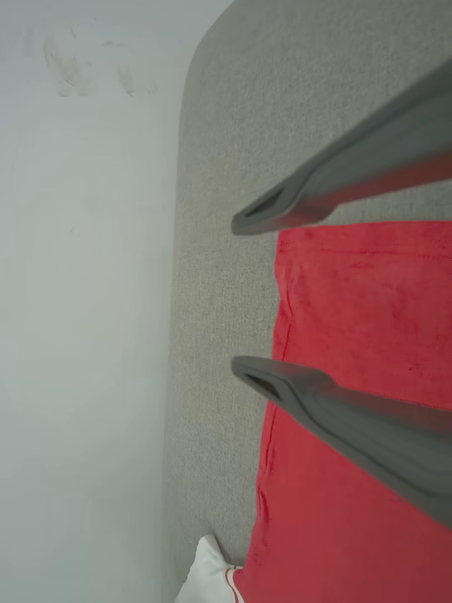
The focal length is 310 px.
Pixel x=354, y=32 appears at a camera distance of 7.7 inches.
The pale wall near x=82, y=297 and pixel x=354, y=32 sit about 17.7 inches from each other.
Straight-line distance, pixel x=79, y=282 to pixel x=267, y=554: 16.3 inches.
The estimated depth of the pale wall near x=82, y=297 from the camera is 18.7 inches.
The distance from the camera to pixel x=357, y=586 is 7.1 inches.
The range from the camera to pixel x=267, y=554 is 9.4 inches.
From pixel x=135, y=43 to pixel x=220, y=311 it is 19.3 inches.
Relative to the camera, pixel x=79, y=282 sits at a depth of 18.5 inches.
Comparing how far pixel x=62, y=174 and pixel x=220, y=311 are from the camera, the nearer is pixel x=220, y=311.
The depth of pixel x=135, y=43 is 19.1 inches.
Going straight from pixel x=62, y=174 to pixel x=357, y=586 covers 21.5 inches.
